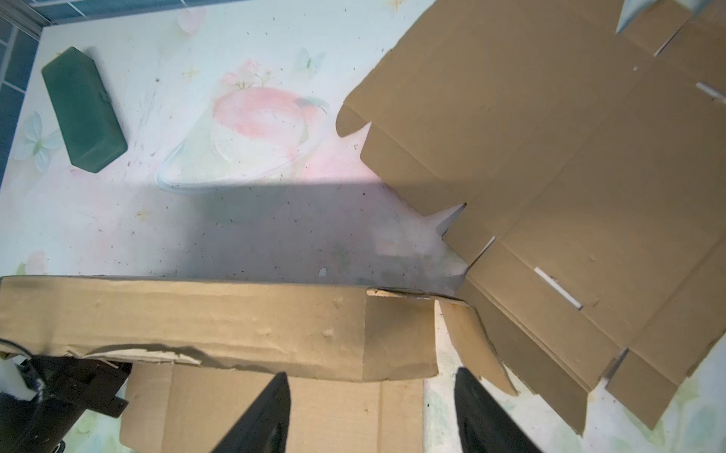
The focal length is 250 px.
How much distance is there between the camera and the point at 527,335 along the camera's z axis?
0.893 ft

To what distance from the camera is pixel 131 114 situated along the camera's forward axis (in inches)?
16.14

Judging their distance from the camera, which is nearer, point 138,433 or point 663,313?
point 663,313

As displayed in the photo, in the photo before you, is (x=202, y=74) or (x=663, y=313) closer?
(x=663, y=313)

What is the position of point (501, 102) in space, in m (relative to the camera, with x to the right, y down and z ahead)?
(0.165, -0.157, 0.319)

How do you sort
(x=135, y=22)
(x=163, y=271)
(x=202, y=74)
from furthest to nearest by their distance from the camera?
(x=135, y=22), (x=202, y=74), (x=163, y=271)

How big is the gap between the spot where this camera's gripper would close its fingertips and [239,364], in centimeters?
9.3

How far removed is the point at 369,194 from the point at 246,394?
0.28 metres

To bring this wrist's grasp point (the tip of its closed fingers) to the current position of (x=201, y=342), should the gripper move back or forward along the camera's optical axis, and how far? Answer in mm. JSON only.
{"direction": "forward", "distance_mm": 60}

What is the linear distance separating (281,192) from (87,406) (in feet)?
0.85

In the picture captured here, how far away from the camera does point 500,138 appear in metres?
0.31

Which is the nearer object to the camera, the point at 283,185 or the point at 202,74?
the point at 283,185

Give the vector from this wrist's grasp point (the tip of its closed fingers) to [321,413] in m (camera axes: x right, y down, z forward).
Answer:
(-0.053, 0.140, 0.200)

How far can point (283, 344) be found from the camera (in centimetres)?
14.6

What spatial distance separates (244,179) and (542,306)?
15.71 inches

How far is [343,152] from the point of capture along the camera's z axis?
0.34 metres

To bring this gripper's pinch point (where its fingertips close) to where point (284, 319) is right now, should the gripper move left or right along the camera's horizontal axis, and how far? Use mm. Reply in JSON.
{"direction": "left", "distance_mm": 48}

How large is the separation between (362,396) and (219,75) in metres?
0.47

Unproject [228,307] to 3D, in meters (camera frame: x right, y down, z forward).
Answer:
(-0.085, 0.041, 0.156)

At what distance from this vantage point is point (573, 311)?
27.3 cm

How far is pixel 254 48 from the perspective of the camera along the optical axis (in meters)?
0.40

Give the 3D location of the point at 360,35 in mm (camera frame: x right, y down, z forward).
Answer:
(-13, -272, 370)

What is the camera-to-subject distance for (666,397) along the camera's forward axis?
244 millimetres

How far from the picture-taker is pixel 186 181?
0.37m

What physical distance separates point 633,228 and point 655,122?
12.1cm

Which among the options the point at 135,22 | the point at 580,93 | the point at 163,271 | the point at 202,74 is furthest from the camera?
the point at 135,22

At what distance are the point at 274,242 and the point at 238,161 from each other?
0.13 metres
